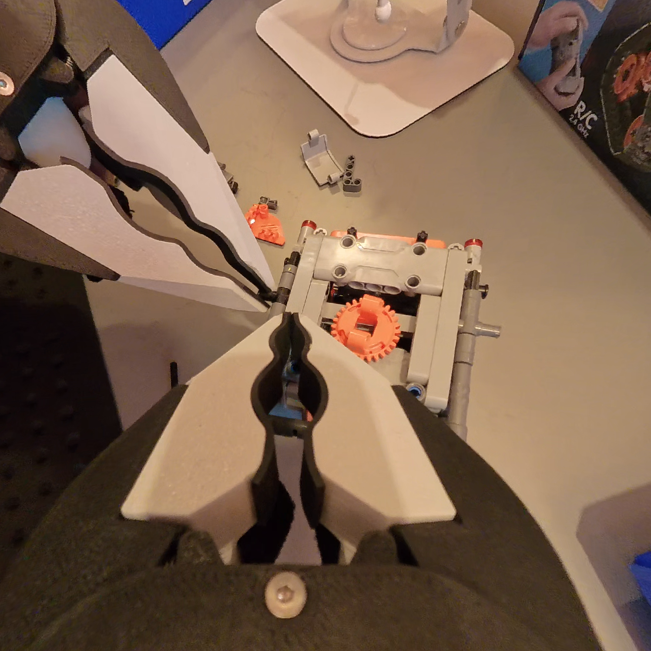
Between the spot at pixel column 144, row 77 and the spot at pixel column 447, row 92, the greater distance from the camera belongs to the spot at pixel column 447, row 92.
In camera coordinates, the spot at pixel column 595, row 397 has a depth of 24 centimeters.
Looking through the camera, the spot at pixel column 42, row 247 is about 11 centimeters away.
The image puts the spot at pixel column 39, row 148 at a depth of 12 centimeters.
